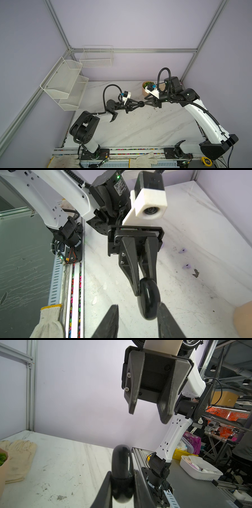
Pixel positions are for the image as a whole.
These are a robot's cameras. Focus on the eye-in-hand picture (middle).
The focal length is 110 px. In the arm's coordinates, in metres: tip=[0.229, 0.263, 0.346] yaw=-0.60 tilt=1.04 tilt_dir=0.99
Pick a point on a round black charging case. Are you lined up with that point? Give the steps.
Round black charging case: pixel (149, 300)
Where the gripper would land, going straight down: (139, 318)
Error right in the picture ≈ 0.015 m
Error up in the picture ≈ 0.012 m
Picture right, in the arm's axes = (cos(yaw), sin(yaw)) = (cos(-0.60), sin(-0.60)) = (0.825, -0.565)
Picture up, in the arm's axes = (-sin(yaw), cos(yaw)) = (0.565, 0.825)
Move = error right × picture right + error up × picture up = 0.015 × (0.825, -0.565) + 0.012 × (0.565, 0.825) = (0.019, 0.001) m
New position = tip + move = (0.229, 0.263) + (0.019, 0.001) = (0.248, 0.264) m
Length of the move = √(0.019² + 0.001²) = 0.019 m
Lined up (within 0.02 m)? 0.019 < 0.02, so yes
